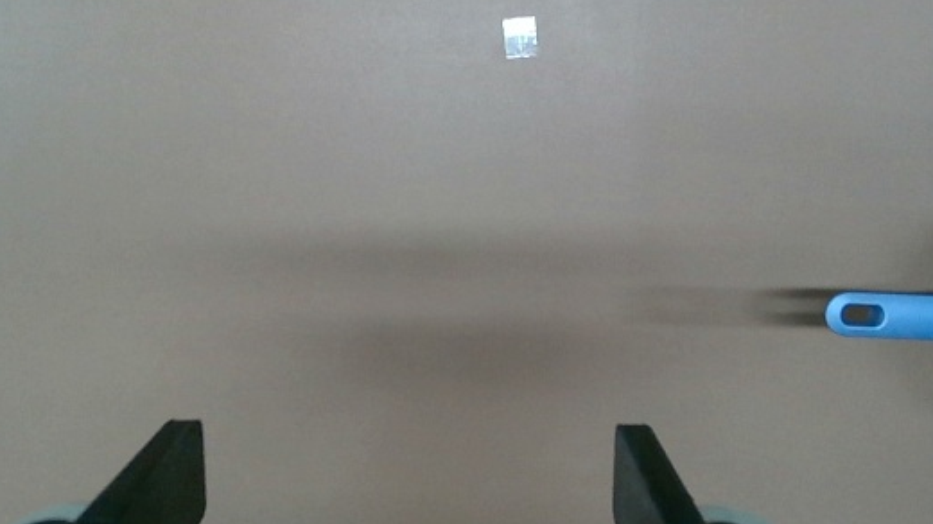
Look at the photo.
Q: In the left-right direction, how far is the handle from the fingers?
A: Right: 28.5 cm
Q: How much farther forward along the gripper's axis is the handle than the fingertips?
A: 30.8 cm
